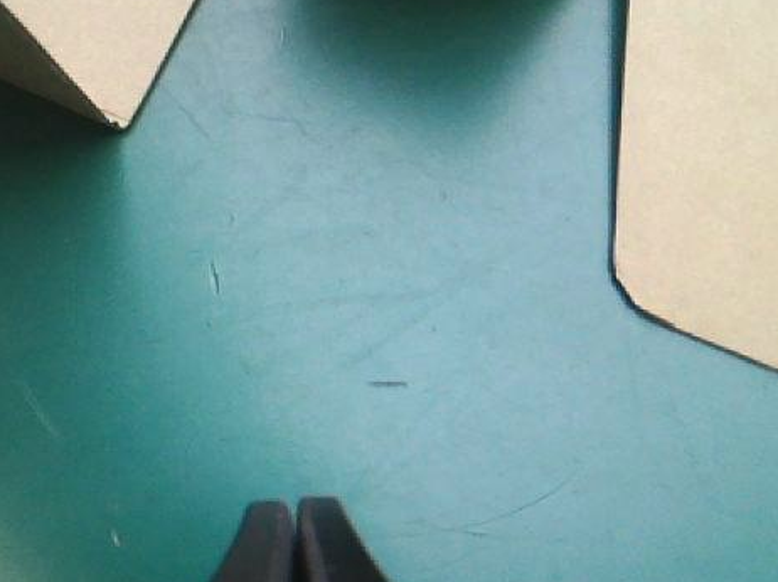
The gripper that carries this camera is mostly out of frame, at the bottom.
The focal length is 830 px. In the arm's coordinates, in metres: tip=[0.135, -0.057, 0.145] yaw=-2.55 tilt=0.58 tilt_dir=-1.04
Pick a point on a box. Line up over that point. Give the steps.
Box: at (39, 31)
Going straight down, the gripper lands at: (282, 547)
Gap right in the image ~ -0.047 m
Gap up in the image ~ 0.103 m
Image right, in the arm's axes = (cos(yaw), sin(yaw)) = (cos(-2.55), sin(-2.55)) = (-0.830, -0.558)
Image up, in the arm's axes = (-sin(yaw), cos(yaw)) = (0.558, -0.830)
Move = gap right * image right + gap up * image up = -0.047 * (-0.830, -0.558) + 0.103 * (0.558, -0.830) = (0.096, -0.059) m
New position = tip + move = (0.135, -0.057) + (0.096, -0.059) = (0.231, -0.116) m
Distance to move = sqrt(0.096**2 + (-0.059)**2) = 0.113 m
Lined up to begin with (within 0.02 m)? 0.113 >= 0.02, so no
